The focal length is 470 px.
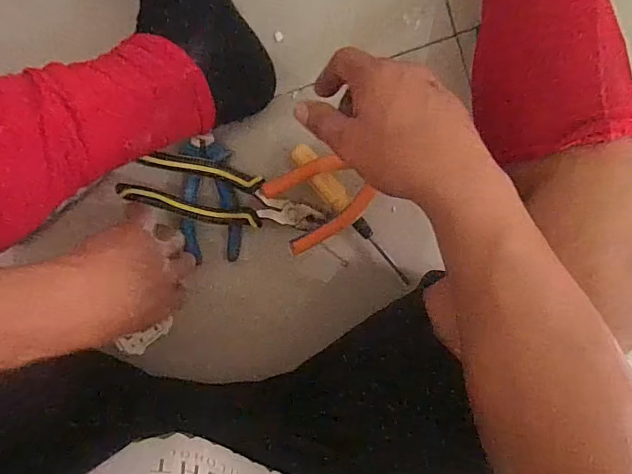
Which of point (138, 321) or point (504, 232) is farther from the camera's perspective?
point (138, 321)

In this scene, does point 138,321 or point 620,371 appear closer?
point 620,371

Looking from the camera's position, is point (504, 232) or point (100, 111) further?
point (100, 111)

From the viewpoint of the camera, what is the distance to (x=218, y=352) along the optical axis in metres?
0.500

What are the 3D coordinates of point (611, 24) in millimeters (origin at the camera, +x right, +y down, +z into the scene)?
(230, -166, 357)

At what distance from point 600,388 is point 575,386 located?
0.046 feet

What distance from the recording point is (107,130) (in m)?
0.350

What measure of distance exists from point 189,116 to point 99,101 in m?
0.072

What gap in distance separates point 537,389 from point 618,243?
12.7 centimetres

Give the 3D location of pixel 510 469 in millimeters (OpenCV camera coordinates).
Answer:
(117, 139, 280)

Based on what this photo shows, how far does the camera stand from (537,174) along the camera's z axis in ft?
1.159

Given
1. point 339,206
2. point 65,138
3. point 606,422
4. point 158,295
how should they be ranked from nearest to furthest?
point 606,422
point 65,138
point 158,295
point 339,206

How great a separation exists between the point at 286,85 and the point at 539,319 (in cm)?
33.0

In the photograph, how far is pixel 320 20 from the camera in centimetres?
47.0

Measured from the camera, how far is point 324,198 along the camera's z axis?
474 millimetres

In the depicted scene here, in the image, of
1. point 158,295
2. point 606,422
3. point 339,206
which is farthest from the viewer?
point 339,206

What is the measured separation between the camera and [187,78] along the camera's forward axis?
0.377 m

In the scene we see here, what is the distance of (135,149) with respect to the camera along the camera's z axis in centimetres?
37.4

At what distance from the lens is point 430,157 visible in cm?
29.1

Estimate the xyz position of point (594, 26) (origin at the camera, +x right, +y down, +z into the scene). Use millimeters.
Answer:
(214, -162, 351)

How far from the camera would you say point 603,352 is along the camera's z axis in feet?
0.884

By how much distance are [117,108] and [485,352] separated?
306 millimetres

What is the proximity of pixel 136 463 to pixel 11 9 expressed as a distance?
41.8 centimetres
